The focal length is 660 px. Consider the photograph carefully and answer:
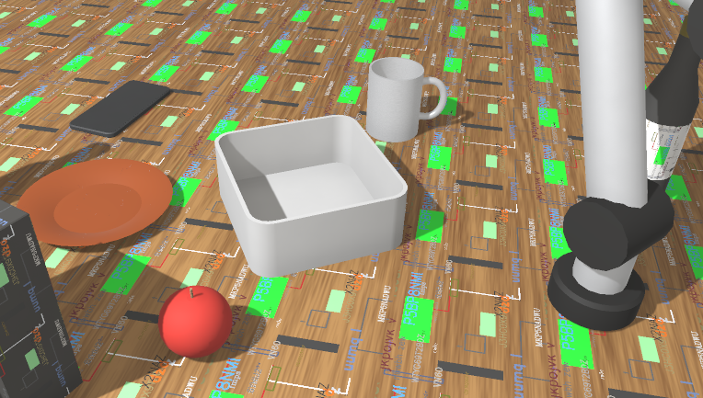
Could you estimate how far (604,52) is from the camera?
0.555 meters

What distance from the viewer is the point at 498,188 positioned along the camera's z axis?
854 mm

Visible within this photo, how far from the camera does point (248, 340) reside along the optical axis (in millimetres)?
632

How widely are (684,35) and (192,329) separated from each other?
600 millimetres

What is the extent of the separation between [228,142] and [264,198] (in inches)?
3.18

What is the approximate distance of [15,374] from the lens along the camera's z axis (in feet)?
1.689

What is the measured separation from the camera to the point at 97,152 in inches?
35.14

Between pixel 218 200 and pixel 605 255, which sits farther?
pixel 218 200

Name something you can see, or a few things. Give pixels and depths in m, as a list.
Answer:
- mug [397, 98]: 0.899 m
- plate [96, 201]: 0.796 m
- bin [305, 185]: 0.841 m
- phone [120, 108]: 0.974 m

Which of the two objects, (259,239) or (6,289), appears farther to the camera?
(259,239)

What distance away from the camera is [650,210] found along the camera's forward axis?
0.604 metres

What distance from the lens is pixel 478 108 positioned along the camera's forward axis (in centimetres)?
103.2

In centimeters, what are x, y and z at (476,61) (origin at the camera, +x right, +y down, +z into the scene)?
(22.0, -24.4, 117.4)

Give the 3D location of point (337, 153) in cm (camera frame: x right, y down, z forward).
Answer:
(-1.9, -6.0, 87.9)

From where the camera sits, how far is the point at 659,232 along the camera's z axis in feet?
2.013

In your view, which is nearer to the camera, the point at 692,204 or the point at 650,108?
the point at 650,108

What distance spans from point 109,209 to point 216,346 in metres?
0.280

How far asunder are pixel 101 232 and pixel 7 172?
197mm
